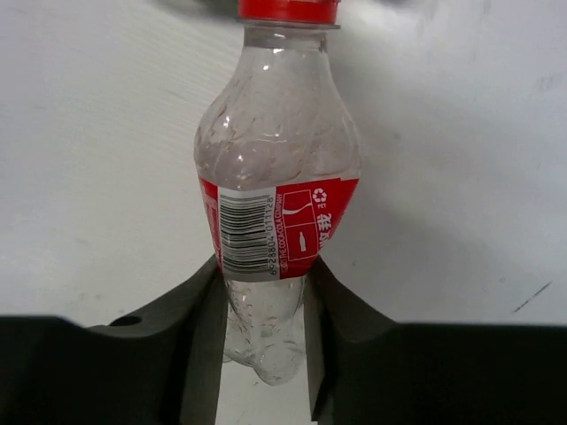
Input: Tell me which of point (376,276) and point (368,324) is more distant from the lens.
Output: Point (376,276).
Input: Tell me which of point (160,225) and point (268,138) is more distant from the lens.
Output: Point (160,225).
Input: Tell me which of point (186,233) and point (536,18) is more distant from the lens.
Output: Point (186,233).
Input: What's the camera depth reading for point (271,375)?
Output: 6.1 inches or so.
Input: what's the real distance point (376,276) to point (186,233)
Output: Estimated: 5.1 inches.
